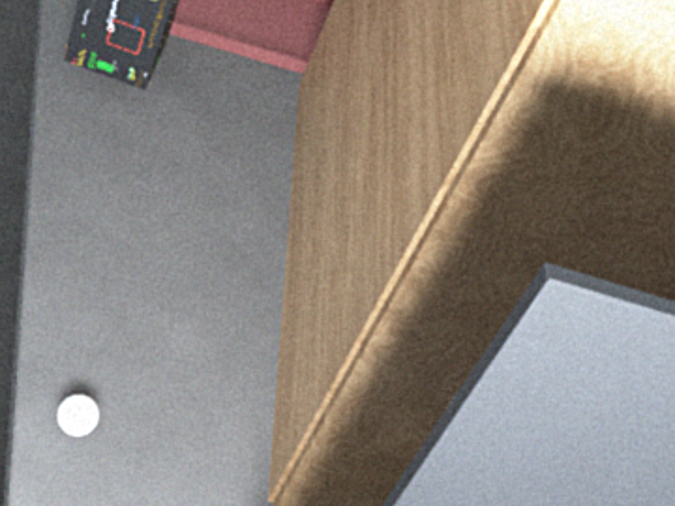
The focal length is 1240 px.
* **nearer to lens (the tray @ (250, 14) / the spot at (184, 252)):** The spot at (184, 252)
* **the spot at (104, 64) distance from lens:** 104 centimetres
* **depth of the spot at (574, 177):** 60 centimetres
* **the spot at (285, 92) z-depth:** 112 centimetres
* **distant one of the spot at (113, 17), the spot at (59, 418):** The spot at (113, 17)
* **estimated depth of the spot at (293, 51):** 116 centimetres
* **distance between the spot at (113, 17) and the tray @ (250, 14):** 20 centimetres
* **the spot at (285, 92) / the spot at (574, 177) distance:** 56 centimetres
